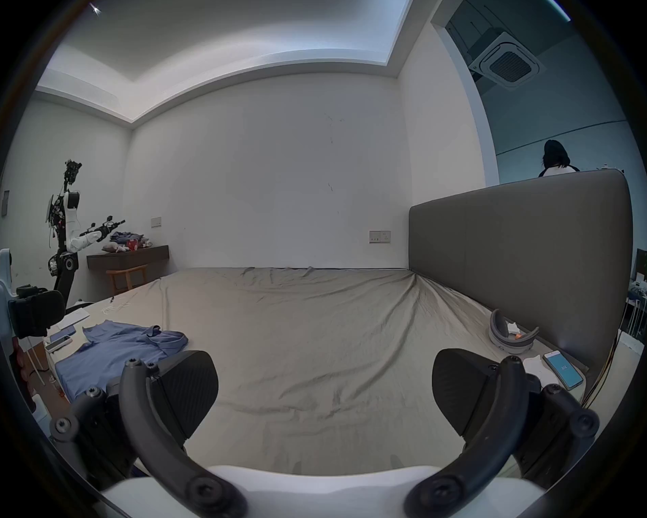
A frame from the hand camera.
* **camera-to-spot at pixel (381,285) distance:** 1.02m
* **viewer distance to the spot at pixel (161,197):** 1.45m
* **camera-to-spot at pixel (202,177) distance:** 1.43m
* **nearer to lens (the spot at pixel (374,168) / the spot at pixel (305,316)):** the spot at pixel (305,316)
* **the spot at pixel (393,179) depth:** 1.40m
